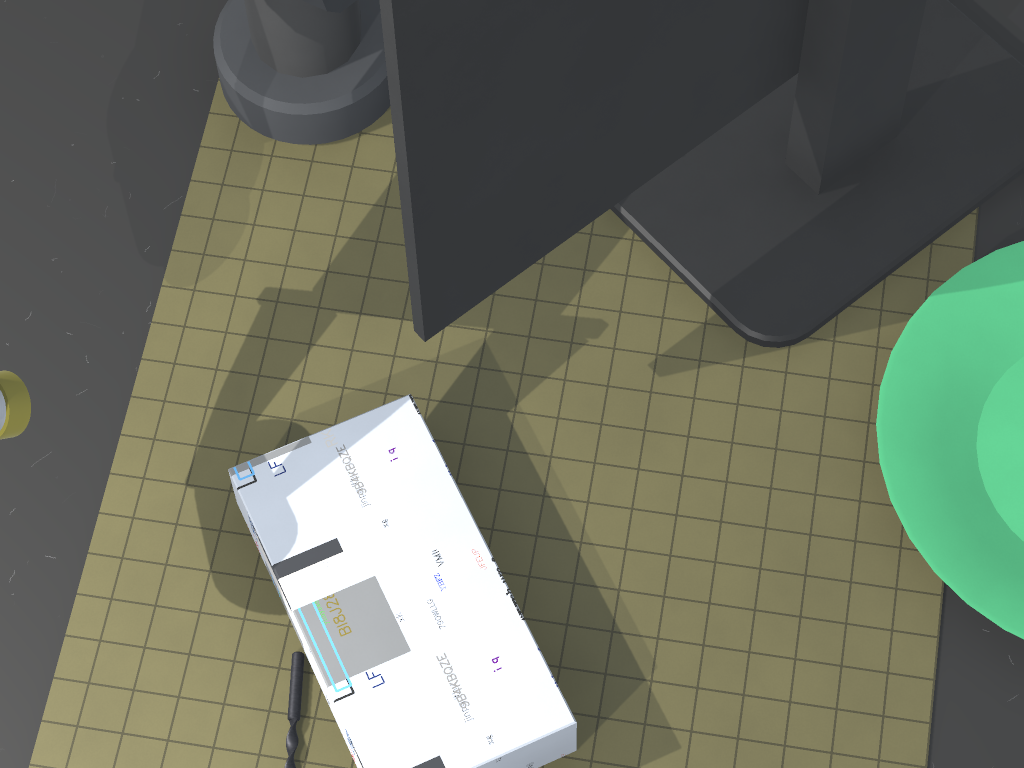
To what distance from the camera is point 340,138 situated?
4.124 ft

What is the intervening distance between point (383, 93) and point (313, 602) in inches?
11.54

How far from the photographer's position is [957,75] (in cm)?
126.4

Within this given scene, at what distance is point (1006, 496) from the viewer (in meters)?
1.15

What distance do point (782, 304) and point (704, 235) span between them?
5.5 cm

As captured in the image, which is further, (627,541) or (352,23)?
(352,23)

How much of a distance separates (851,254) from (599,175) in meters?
0.17

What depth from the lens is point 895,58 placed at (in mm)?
1171

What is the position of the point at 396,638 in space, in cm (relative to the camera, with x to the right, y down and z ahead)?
(-5.2, 11.4, 108.9)

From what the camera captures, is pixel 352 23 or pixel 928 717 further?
pixel 352 23

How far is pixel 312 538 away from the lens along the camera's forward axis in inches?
43.82

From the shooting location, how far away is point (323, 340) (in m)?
1.21

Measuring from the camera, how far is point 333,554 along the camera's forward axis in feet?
3.64

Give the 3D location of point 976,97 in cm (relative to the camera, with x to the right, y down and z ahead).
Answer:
(24.0, -14.8, 125.7)

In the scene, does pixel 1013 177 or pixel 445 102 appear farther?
pixel 1013 177

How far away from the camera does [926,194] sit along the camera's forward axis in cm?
122.9

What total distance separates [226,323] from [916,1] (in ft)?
1.22
